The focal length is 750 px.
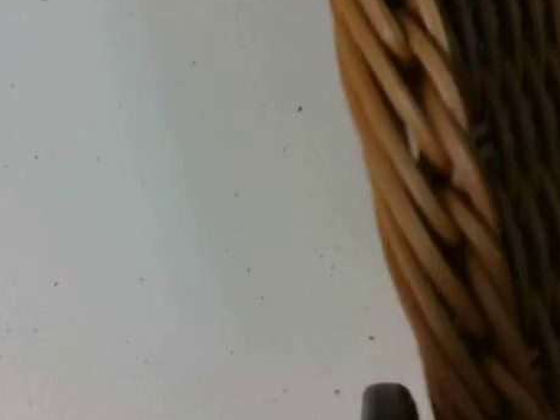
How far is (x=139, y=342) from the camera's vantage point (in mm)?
166

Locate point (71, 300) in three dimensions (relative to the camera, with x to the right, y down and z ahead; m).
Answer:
(-0.045, 0.020, 0.165)

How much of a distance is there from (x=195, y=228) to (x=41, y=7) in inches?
2.30

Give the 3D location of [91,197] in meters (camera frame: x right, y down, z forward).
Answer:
(-0.041, -0.003, 0.166)

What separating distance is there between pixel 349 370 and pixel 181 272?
0.144 feet

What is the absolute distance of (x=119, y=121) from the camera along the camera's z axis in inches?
6.60

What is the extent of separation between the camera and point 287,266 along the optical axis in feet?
0.557

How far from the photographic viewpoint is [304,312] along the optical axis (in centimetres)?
17.0

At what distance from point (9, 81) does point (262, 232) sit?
0.064 m

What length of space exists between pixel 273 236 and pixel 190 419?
44 mm

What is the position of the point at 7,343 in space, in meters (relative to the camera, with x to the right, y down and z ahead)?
(-0.058, 0.029, 0.163)

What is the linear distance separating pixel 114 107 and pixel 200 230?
33mm

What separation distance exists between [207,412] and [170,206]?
0.046 metres

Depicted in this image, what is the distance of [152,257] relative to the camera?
16.7 cm

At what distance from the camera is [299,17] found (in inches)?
6.75

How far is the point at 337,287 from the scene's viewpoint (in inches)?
6.71

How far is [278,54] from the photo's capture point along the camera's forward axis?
17.1cm

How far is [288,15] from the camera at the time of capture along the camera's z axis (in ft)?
0.562
